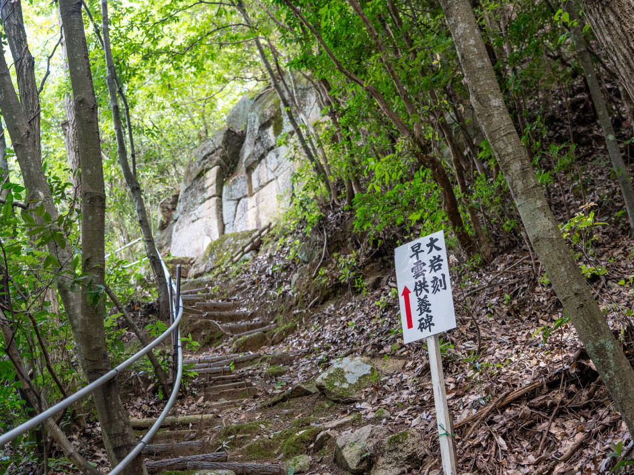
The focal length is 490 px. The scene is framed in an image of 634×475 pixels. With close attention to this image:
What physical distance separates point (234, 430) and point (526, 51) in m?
5.81

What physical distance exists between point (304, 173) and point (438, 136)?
14.5 feet

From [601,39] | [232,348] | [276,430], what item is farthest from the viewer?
[232,348]

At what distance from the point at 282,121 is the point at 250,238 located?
3.99 m

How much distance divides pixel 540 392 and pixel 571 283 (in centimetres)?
152

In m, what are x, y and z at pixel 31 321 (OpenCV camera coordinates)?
(-1.78, 0.53, 3.12)

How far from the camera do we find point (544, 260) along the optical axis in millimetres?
2552

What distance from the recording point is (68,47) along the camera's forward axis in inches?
125

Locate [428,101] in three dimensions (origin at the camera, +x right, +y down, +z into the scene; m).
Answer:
(1.52, -1.85, 6.59)

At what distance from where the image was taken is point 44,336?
13.4 ft

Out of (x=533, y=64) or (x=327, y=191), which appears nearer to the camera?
(x=533, y=64)

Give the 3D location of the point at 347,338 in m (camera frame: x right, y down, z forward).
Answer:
(0.43, 1.43, 6.82)

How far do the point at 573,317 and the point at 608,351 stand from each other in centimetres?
23

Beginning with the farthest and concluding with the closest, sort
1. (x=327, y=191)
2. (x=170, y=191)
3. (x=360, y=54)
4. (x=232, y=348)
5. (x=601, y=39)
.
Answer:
1. (x=170, y=191)
2. (x=327, y=191)
3. (x=232, y=348)
4. (x=360, y=54)
5. (x=601, y=39)

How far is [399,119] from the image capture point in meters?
5.63

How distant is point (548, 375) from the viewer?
12.0 feet

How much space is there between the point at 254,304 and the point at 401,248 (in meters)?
6.11

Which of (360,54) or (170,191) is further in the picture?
(170,191)

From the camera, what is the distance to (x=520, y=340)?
4674 millimetres

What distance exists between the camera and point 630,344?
3.39 metres

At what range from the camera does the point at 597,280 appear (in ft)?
17.4

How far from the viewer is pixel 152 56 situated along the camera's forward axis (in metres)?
8.68

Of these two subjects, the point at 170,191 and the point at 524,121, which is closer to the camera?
the point at 524,121
